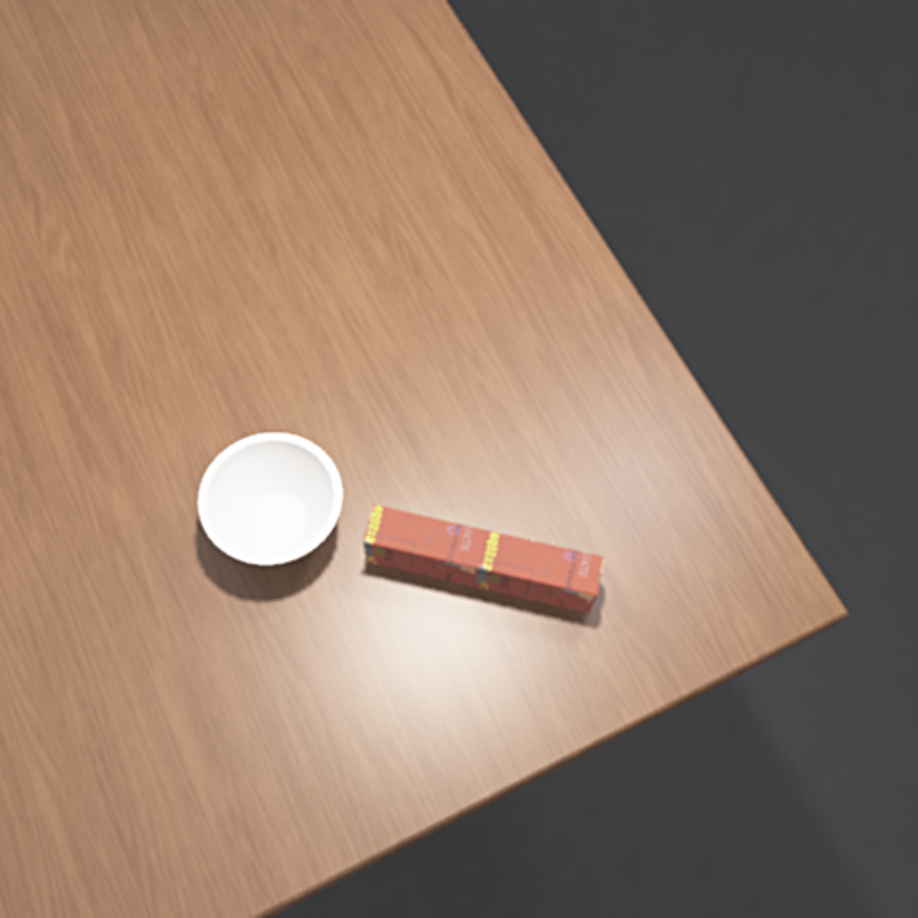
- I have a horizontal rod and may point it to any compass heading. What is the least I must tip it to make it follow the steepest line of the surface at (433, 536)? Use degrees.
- 0 deg.
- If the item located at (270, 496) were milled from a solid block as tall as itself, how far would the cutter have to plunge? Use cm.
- 3.7 cm.
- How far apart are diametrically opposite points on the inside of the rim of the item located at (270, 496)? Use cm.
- 7.8 cm.
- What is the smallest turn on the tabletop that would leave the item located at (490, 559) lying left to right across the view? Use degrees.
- 13 deg.
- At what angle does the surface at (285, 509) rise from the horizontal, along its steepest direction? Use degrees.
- 0 deg.
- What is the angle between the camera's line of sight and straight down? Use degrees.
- 25 deg.
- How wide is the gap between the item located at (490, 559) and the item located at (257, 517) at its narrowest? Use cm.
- 2.0 cm.
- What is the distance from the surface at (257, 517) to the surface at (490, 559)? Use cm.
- 15.8 cm.
